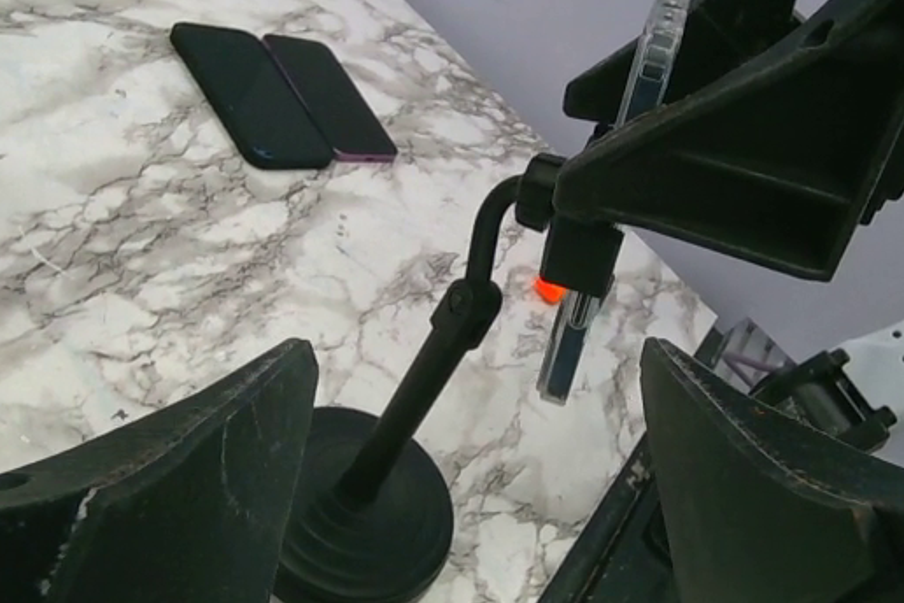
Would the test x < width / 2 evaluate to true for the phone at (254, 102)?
yes
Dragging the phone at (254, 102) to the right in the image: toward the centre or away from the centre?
toward the centre
